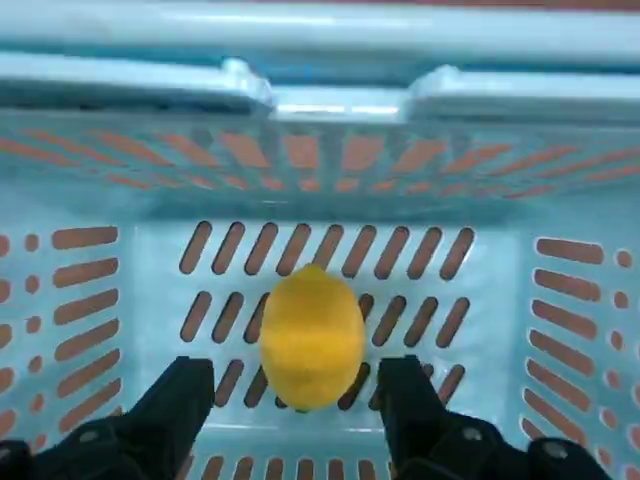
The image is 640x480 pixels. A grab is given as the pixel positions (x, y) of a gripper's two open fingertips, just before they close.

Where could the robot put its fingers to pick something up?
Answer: [[244, 338], [379, 324]]

